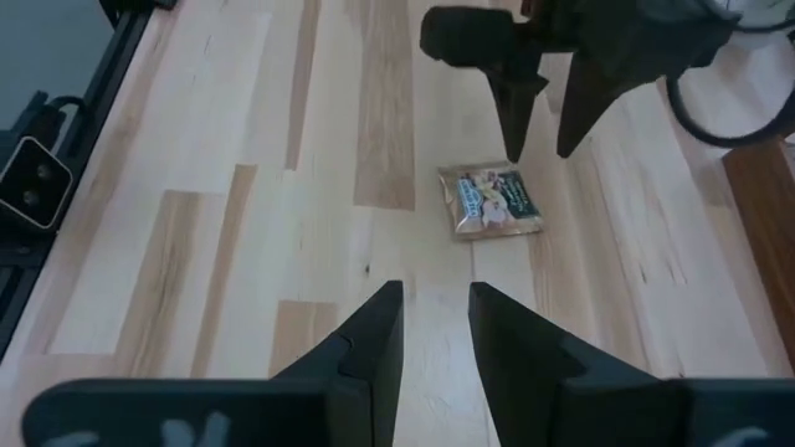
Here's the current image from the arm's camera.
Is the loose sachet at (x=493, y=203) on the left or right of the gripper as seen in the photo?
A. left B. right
B.
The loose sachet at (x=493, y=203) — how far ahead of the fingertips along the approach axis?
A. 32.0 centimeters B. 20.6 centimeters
B.
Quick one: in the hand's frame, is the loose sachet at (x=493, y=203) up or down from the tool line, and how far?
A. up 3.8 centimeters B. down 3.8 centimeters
B.
